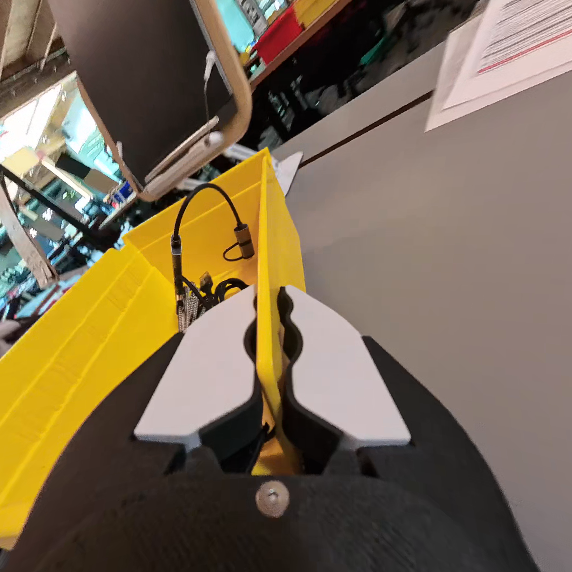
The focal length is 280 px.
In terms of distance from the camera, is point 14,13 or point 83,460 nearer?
point 83,460

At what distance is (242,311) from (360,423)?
0.058 meters

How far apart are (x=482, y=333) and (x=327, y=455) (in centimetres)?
15.5

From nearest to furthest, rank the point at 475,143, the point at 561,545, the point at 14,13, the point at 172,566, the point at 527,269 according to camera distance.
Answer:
1. the point at 172,566
2. the point at 561,545
3. the point at 527,269
4. the point at 475,143
5. the point at 14,13

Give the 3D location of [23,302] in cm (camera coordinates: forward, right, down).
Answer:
(315.4, -308.1, 21.9)

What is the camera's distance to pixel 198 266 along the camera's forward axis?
0.361 meters

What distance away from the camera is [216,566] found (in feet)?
0.129

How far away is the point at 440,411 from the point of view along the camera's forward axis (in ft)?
0.233

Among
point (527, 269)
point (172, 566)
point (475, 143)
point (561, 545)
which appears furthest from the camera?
point (475, 143)

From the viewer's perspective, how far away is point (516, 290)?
0.600 feet

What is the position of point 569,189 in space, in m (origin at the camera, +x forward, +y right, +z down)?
(0.205, 0.191, -0.063)

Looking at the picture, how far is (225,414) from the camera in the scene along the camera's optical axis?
66 millimetres

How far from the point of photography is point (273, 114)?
2049mm

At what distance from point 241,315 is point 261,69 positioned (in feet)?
6.151

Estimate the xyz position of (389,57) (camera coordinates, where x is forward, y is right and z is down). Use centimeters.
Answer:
(291.7, 97.7, -217.0)

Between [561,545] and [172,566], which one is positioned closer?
[172,566]

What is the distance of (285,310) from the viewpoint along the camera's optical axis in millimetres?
123

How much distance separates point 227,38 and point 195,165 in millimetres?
161

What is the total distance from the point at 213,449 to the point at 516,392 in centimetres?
16.2

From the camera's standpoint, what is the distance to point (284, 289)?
122mm

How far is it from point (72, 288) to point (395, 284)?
0.948 ft

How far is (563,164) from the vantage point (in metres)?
0.221
